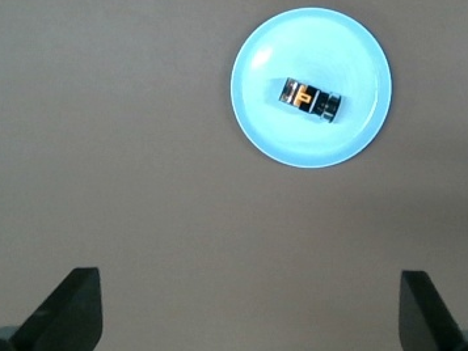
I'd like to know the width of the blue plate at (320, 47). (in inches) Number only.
7.3
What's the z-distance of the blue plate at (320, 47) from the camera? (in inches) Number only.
23.6
